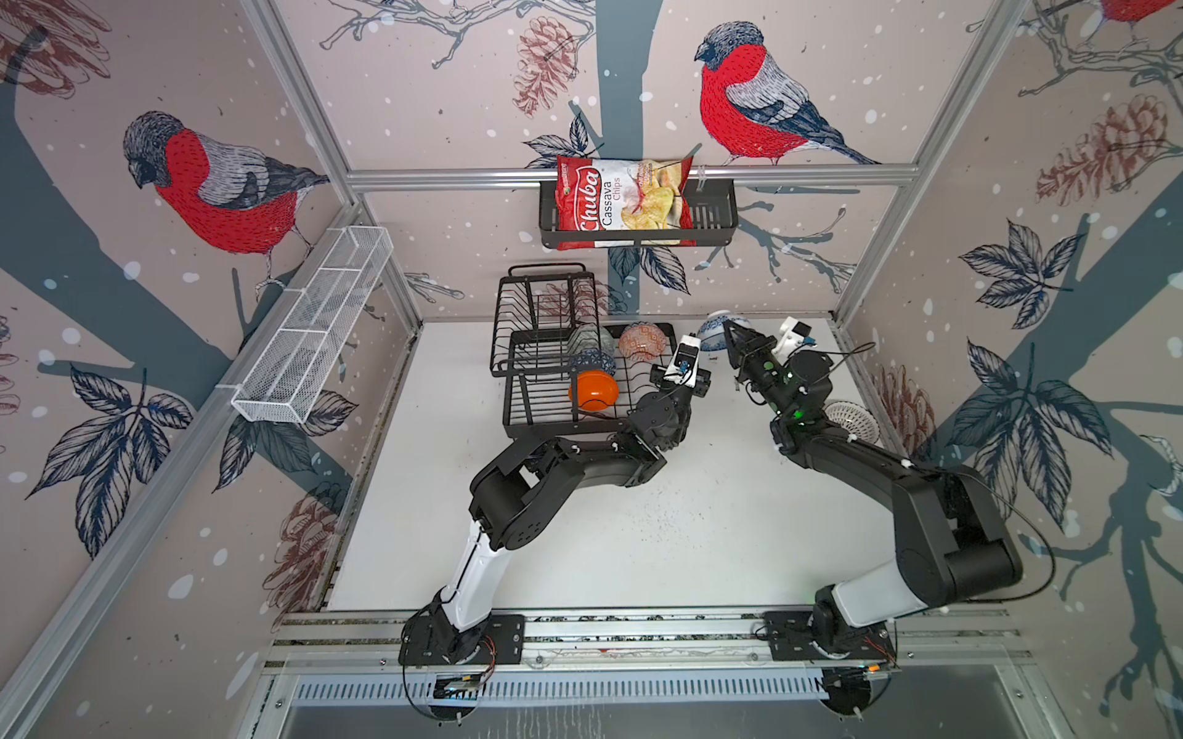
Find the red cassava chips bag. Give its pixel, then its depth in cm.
(593, 194), 90.5 cm
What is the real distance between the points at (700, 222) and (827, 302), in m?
0.534
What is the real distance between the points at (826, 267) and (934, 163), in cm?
32.0
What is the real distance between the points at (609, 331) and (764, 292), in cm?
46.6
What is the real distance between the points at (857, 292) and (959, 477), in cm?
85.5
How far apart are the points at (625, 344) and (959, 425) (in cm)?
71.0
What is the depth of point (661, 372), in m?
0.774
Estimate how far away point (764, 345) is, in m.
0.750
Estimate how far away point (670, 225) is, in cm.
91.0
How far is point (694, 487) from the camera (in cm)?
92.3
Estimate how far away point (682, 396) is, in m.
0.750
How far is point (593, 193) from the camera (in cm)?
90.4
